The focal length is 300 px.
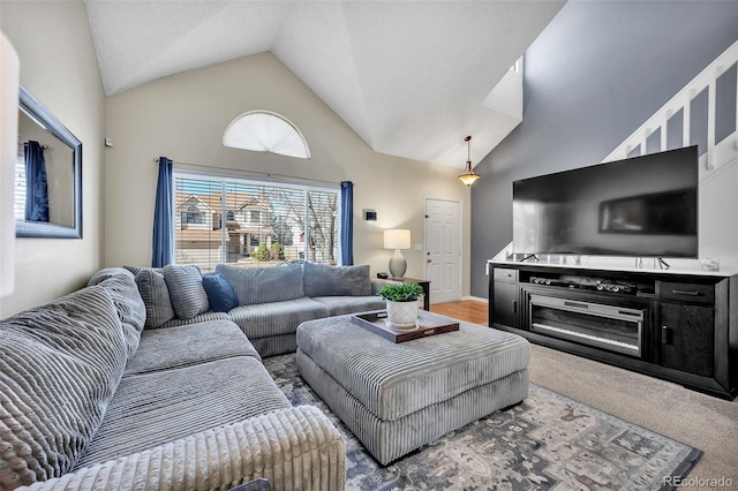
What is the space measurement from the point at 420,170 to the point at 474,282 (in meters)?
2.40

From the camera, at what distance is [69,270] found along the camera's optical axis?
84.7 inches

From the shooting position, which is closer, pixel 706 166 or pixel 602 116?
pixel 706 166

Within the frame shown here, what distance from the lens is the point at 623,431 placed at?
1.75 metres

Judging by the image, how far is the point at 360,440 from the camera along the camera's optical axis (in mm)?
1612

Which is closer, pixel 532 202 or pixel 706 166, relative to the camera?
pixel 706 166

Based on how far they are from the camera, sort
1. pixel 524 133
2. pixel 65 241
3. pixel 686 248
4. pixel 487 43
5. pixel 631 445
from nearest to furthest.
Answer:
pixel 631 445 → pixel 65 241 → pixel 686 248 → pixel 487 43 → pixel 524 133

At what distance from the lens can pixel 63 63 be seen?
6.48 ft

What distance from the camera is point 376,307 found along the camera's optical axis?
11.3 ft

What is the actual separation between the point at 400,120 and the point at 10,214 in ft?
14.7

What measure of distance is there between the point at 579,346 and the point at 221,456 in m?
3.34

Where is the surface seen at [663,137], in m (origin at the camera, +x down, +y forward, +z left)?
(-1.05, 2.94, -2.86)

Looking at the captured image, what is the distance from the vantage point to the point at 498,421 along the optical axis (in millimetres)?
1833

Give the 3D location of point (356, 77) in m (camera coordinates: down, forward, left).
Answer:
(-2.07, 3.74, 0.15)

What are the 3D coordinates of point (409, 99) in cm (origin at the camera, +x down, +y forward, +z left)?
(-200, 415, -56)

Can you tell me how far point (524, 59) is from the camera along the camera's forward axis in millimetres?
5070

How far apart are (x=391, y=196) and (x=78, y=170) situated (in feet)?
12.4

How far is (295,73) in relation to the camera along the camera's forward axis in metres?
4.14

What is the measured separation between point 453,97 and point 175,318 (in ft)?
13.9

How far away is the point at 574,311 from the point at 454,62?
10.5 ft

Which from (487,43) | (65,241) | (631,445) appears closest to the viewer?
(631,445)

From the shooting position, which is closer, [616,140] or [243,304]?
[243,304]

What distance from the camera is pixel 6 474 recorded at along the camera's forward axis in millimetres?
609
